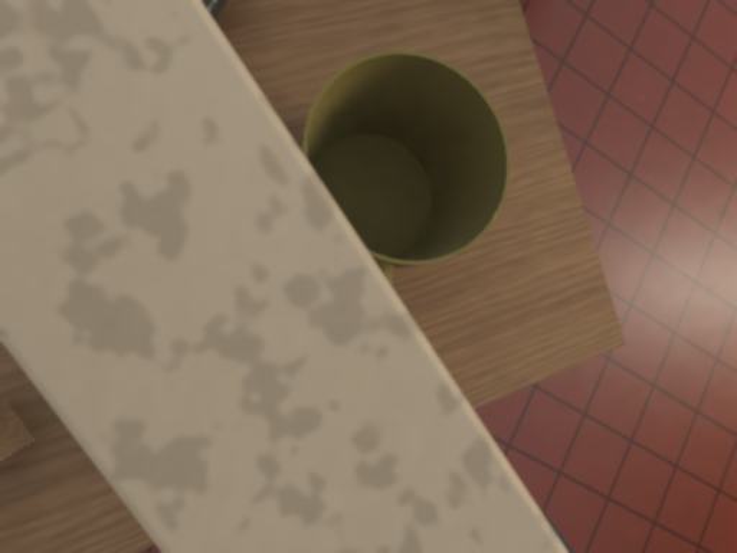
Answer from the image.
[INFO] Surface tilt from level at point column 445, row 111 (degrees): 86
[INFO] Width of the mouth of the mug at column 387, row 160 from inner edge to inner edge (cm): 6.9
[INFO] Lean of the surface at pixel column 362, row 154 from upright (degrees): 90
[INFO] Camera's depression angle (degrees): 77
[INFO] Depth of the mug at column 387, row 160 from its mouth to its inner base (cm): 5.7
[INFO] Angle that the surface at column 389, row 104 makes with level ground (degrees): 84
